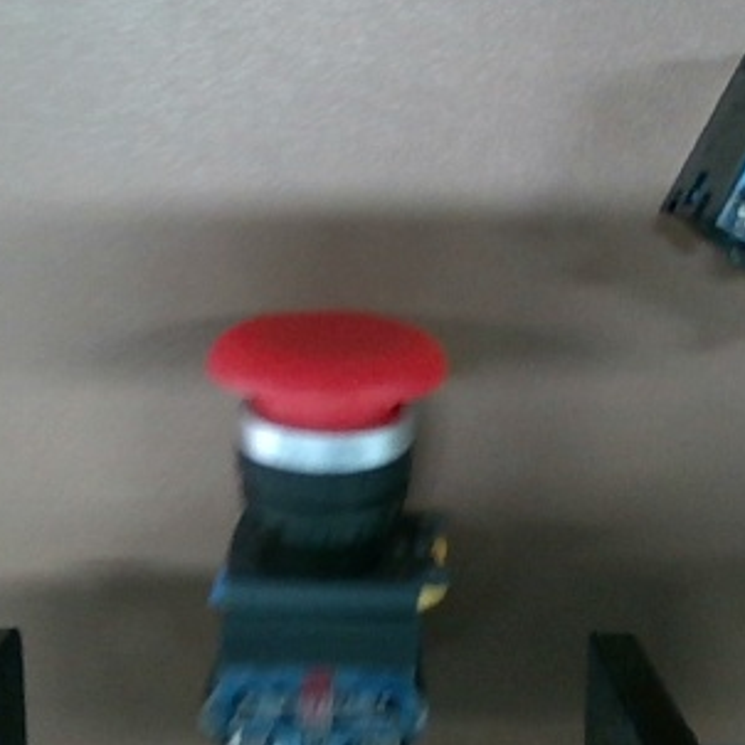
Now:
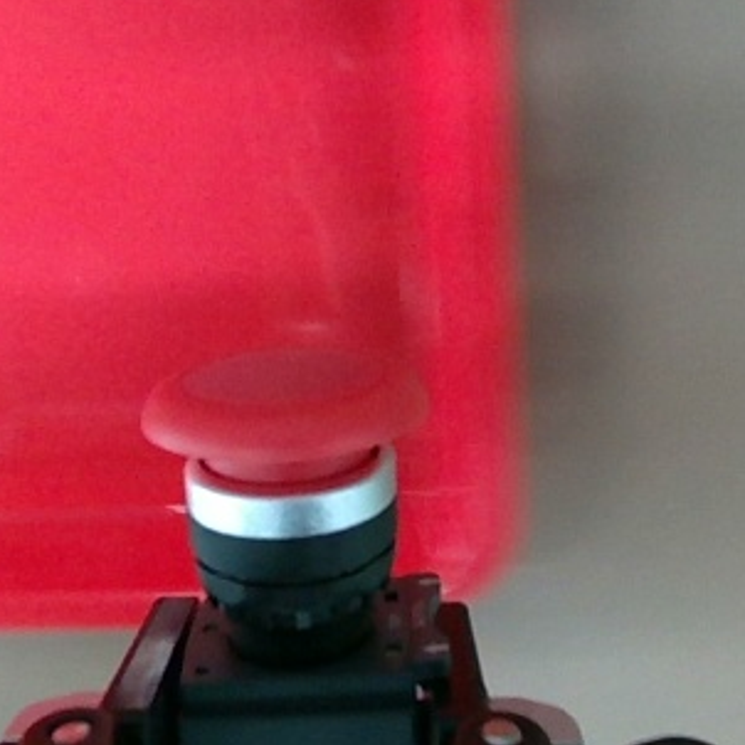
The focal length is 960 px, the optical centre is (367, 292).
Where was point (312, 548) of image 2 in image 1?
moved
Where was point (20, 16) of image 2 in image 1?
out of view
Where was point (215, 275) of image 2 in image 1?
out of view
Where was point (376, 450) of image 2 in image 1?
moved
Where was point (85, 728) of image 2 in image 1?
on the gripper
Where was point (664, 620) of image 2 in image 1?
out of view
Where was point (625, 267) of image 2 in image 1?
out of view
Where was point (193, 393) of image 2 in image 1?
moved
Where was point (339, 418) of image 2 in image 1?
moved
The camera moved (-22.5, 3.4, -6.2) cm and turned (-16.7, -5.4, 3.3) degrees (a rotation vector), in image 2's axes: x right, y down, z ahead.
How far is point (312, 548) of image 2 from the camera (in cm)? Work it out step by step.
Match in image 1: it moved, so can't triangulate
Depth by eye ≈ 12.5 cm
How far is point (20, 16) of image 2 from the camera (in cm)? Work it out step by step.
Match in image 1: out of view, so can't triangulate
Depth by eye ≈ 25.0 cm
